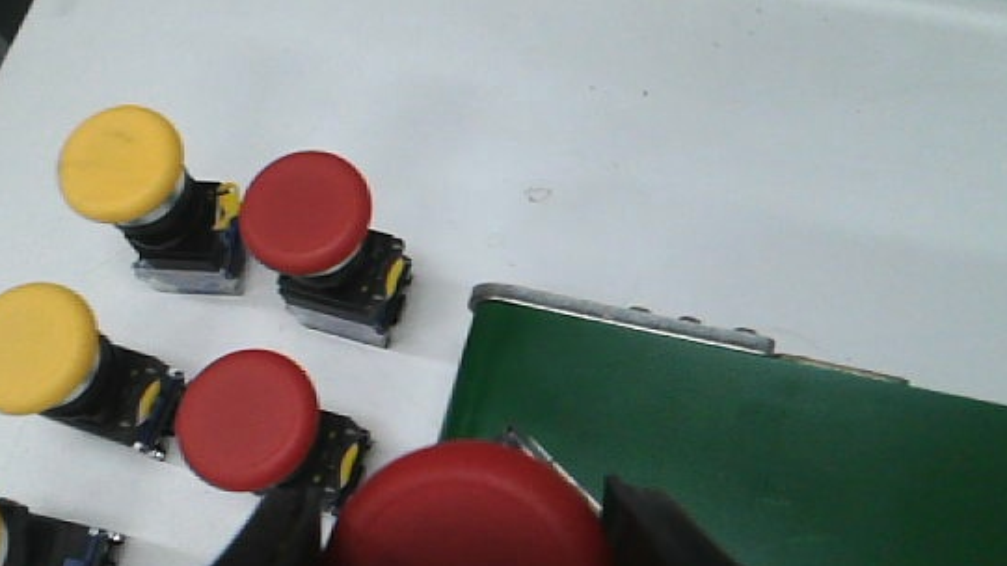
How far should the jaws open to grab the red button seen at [248, 416]?
A. 3.7 cm
B. 2.5 cm
A
